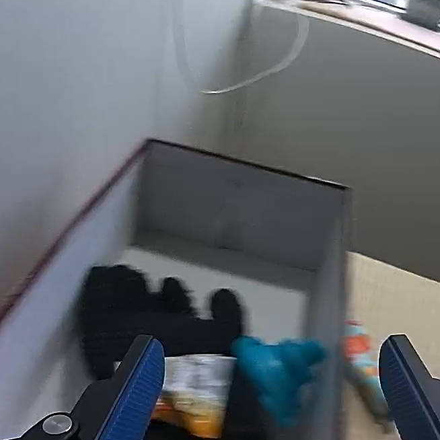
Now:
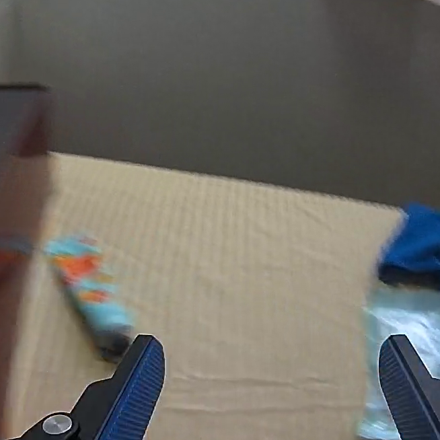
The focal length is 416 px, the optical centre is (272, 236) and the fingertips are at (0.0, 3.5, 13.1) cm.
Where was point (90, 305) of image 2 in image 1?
[371, 378]
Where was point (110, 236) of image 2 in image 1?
[370, 321]
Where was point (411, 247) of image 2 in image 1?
out of view
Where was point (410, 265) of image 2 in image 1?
out of view
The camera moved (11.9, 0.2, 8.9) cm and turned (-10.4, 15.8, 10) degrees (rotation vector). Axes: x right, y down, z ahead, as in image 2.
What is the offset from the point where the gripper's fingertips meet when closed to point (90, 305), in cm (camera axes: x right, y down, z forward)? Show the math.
Match in image 1: (371, 378)
Lens distortion: too large to triangulate
Depth ≈ 24.4 cm
Right of the camera ≈ -11.6 cm
Down from the camera ≈ 4.4 cm
From the fingertips = (right, down, depth) - fingertips = (-11.6, 4.4, 24.4) - (0.0, 3.5, 13.1) = (-11.6, 0.9, 11.3) cm
Between the fingers? no
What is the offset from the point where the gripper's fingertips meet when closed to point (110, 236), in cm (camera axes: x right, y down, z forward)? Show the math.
Match in image 1: (370, 321)
Lens distortion: too large to triangulate
Depth ≈ 30.8 cm
Right of the camera ≈ -12.7 cm
Down from the camera ≈ 0.0 cm
From the fingertips = (right, down, depth) - fingertips = (-12.7, 0.0, 30.8) - (0.0, 3.5, 13.1) = (-12.7, -3.5, 17.7) cm
Between the fingers? no
